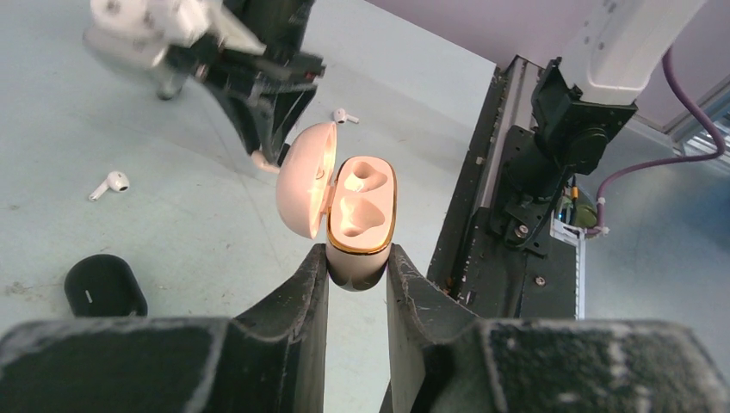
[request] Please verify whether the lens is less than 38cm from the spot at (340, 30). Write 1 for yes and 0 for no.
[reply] 0
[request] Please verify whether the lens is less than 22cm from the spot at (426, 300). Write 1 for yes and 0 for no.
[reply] 1
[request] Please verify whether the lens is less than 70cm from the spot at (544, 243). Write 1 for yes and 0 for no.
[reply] 1
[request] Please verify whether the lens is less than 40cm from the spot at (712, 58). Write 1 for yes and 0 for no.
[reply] 0
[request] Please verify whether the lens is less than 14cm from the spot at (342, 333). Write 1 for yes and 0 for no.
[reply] 0
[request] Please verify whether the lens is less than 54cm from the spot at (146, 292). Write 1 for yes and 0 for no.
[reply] 1
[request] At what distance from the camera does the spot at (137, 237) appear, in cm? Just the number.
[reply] 29.6
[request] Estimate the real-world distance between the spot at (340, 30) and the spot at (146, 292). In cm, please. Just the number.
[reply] 44.6
